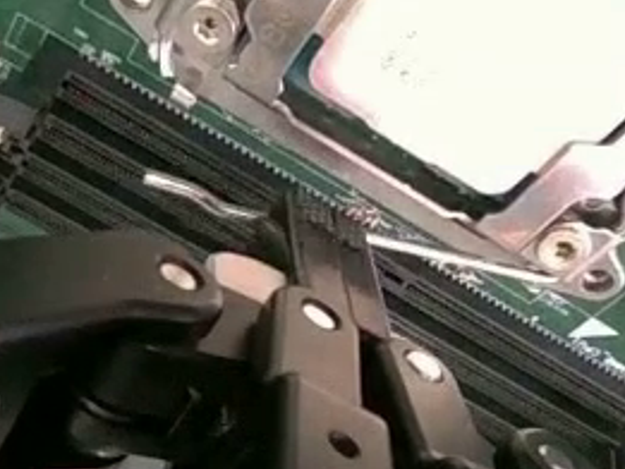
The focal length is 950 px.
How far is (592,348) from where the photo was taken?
185 mm

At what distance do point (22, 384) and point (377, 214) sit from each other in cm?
8.7

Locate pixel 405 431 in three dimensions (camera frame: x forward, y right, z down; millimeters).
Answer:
(115, 11, 24)

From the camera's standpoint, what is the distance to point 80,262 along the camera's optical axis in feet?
0.35

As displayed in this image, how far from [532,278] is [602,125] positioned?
0.119ft

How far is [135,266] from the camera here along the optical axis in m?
0.11

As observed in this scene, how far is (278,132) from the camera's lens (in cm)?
16.0

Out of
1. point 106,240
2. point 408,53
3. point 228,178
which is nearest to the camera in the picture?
point 106,240

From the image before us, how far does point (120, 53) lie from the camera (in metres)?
0.16

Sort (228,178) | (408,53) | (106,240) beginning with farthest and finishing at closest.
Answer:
(228,178) > (408,53) > (106,240)

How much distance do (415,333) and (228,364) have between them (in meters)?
0.08

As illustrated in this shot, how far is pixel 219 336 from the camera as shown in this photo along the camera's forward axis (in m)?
0.12

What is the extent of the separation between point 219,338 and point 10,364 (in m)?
0.03

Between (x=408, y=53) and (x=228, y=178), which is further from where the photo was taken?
(x=228, y=178)

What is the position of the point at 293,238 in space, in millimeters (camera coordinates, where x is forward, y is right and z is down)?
(148, -3, 1)

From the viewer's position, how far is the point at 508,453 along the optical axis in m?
0.12

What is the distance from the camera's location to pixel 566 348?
186 mm

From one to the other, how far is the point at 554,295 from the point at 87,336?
10.3cm

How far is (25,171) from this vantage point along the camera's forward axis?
171 mm

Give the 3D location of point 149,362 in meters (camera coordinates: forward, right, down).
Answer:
(0.109, -0.019, 0.015)

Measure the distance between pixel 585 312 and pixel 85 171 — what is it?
0.314ft

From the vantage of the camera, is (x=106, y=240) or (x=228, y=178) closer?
(x=106, y=240)
